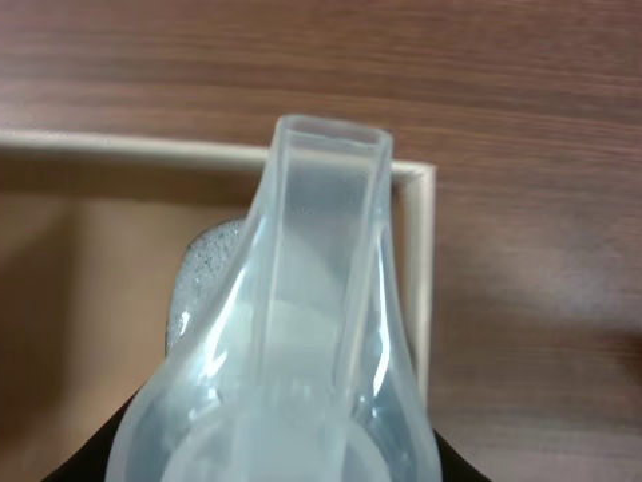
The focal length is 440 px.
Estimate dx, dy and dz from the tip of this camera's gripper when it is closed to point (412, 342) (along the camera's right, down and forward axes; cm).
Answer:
(5.6, 1.8, 13.5)

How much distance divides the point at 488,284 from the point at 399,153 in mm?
84

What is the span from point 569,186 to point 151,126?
226 millimetres

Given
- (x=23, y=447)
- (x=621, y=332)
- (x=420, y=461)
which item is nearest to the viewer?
(x=420, y=461)

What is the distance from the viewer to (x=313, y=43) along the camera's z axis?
234 millimetres

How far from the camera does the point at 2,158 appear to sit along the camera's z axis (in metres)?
0.208

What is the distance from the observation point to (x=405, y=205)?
0.234 m

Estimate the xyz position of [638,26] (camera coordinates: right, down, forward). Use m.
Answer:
(0.176, -0.120, 0.258)

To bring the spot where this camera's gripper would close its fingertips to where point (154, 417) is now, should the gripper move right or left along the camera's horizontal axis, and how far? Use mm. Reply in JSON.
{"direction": "left", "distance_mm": 20}

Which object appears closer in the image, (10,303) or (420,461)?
(420,461)

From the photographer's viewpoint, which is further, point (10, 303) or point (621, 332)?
point (621, 332)

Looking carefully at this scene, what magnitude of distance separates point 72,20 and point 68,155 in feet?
0.246

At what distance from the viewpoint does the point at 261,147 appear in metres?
0.226

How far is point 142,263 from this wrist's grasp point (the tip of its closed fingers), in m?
0.145

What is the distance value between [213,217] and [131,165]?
0.050 meters

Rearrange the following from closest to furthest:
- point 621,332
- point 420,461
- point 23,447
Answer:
point 420,461 → point 23,447 → point 621,332

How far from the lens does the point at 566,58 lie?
25.1 centimetres

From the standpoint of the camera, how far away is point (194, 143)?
0.727ft

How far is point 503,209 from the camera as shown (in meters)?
0.241

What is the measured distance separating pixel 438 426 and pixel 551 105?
0.183 m

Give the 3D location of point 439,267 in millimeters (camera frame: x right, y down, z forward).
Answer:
(61, 14, 235)

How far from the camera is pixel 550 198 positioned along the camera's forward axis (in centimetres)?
24.5

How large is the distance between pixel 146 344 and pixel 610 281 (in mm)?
246

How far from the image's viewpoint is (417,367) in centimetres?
22.7

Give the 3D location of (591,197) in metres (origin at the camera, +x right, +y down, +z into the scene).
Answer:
(0.145, -0.024, 0.248)

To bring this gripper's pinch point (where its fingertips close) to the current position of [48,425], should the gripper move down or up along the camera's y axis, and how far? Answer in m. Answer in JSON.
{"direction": "down", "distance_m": 0.056}
